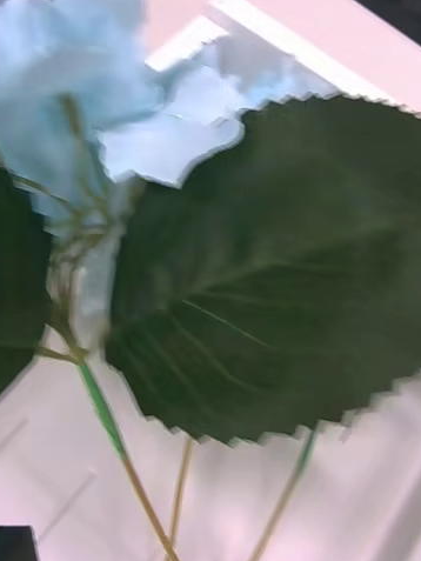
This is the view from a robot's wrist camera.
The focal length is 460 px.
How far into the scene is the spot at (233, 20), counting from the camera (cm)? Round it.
The spot at (233, 20) sits about 41 cm away.
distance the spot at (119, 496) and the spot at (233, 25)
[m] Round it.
It comes to 0.39 m.
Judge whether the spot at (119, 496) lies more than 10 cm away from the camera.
yes
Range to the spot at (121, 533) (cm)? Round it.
25 cm or so.
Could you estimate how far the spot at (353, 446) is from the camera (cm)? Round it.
Depth: 28 cm.
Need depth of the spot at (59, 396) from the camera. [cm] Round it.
Estimated at 28 cm.
